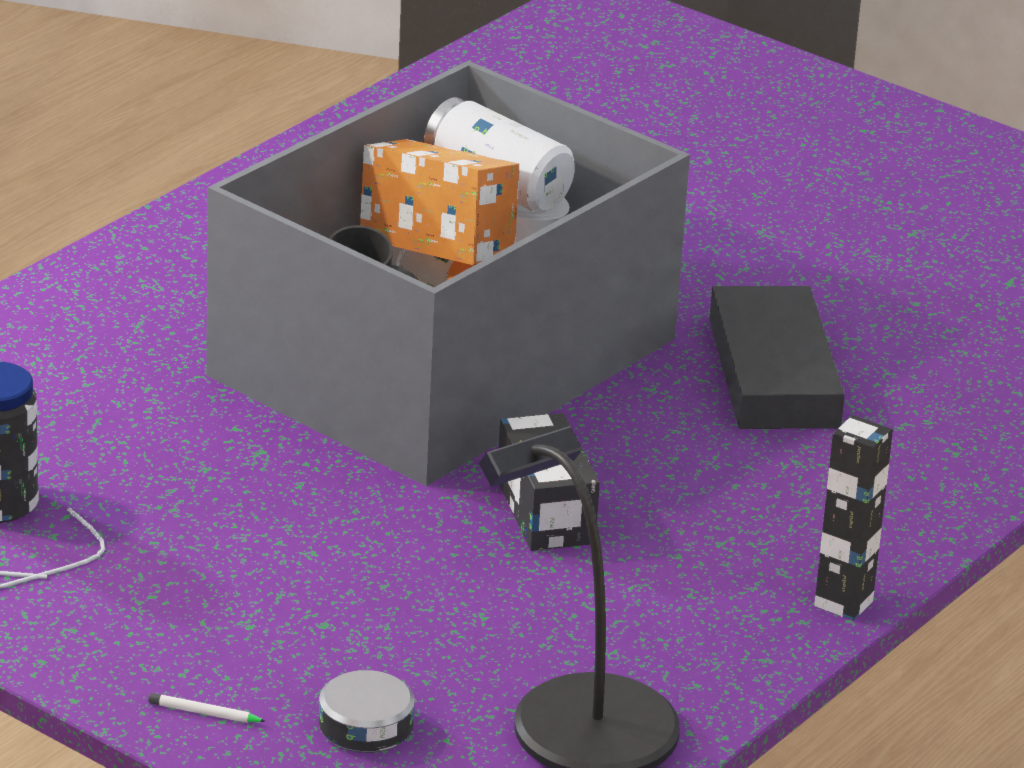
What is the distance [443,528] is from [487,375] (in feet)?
0.56

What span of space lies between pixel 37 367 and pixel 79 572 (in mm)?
377

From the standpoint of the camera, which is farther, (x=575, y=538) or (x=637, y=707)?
(x=575, y=538)

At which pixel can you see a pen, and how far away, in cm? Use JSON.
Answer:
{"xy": [203, 708], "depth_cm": 345.3}

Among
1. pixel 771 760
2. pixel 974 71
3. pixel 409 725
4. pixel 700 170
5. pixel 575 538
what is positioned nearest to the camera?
pixel 409 725

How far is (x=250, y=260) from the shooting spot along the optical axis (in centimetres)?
384.2

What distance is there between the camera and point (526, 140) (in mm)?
3969

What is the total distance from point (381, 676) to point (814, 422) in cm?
66.4

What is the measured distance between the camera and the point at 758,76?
4.60 meters

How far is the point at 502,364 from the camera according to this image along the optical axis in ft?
12.54

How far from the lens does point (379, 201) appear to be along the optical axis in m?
3.98

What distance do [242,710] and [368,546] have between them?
292 mm

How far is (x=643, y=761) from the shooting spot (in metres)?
3.40

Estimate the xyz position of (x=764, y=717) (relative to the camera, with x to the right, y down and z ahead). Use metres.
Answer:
(0.229, 0.303, 3.495)

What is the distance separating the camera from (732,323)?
4.02m

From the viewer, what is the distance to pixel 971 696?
5.03 metres

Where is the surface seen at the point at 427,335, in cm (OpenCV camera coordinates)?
(-8.1, -4.7, 371.2)

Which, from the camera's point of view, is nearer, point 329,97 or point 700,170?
point 700,170
